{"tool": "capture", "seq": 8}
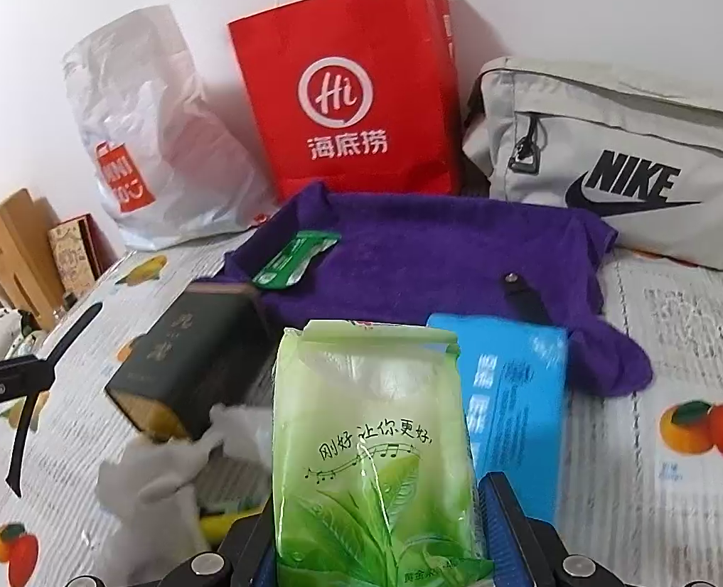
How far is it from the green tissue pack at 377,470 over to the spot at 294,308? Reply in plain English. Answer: Between the green tissue pack at 377,470 and the spot at 294,308, the distance is 0.253 meters.
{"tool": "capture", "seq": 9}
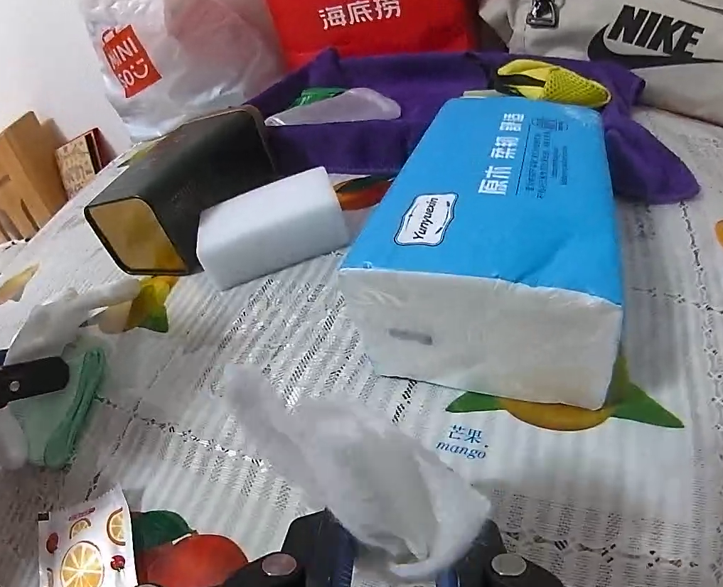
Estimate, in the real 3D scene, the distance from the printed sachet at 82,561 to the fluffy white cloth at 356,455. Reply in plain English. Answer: The printed sachet at 82,561 and the fluffy white cloth at 356,455 are 0.141 meters apart.
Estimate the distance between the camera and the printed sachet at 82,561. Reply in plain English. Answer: The camera sees the printed sachet at 82,561 at a depth of 0.128 meters.
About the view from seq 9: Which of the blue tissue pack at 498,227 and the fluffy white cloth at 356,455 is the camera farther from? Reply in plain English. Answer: Between the blue tissue pack at 498,227 and the fluffy white cloth at 356,455, the greater distance from the camera belongs to the blue tissue pack.
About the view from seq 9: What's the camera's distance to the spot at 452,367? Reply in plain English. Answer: The distance between the lens and the spot at 452,367 is 0.149 meters.
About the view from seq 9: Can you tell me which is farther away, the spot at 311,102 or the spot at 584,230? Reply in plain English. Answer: Of the pair the spot at 311,102 and the spot at 584,230, the one farther out is the spot at 311,102.
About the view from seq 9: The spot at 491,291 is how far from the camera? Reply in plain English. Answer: The spot at 491,291 appears at a camera distance of 0.118 meters.
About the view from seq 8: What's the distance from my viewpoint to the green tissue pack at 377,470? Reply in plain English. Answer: The range from the camera to the green tissue pack at 377,470 is 0.094 meters.
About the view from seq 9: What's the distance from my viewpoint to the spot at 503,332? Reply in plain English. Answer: From the lens, the spot at 503,332 is about 0.127 meters away.
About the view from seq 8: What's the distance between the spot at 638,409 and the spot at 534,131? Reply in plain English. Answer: The real-world distance between the spot at 638,409 and the spot at 534,131 is approximately 0.287 meters.
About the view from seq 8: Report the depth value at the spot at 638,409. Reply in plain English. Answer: The scene depth at the spot at 638,409 is 0.242 meters.
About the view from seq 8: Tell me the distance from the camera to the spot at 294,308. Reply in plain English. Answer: The depth of the spot at 294,308 is 0.339 meters.
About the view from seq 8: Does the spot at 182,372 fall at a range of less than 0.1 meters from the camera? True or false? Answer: False.
